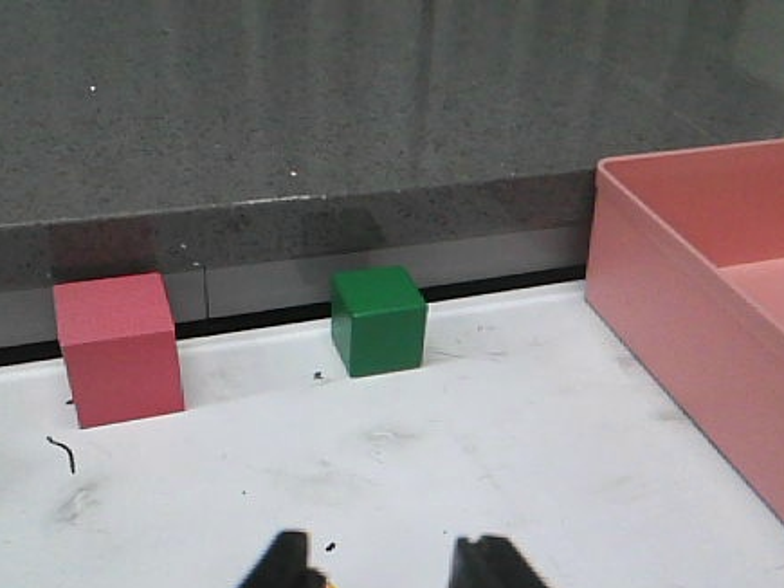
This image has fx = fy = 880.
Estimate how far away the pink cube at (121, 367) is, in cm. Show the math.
Actual size ≈ 8.2 cm
Opposite edges: (107, 278), (130, 418)
Apparent size = √((130 − 107)² + (418 − 278)²) = 142 px
Distance = focal length × actual size / apparent size = 880 × 8.2 / 142 = 50.8 cm
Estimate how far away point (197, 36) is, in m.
0.72
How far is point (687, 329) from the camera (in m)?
0.52
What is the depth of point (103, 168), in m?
0.55
